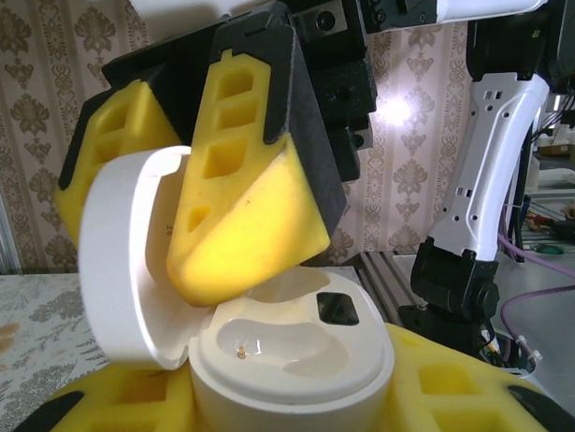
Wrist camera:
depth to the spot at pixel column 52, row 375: 44.1 cm
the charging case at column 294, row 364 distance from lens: 6.5 cm
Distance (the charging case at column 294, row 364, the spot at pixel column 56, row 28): 75.2 cm
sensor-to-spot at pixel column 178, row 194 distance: 7.9 cm
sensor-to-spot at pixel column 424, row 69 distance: 64.8 cm
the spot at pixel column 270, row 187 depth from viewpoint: 7.5 cm
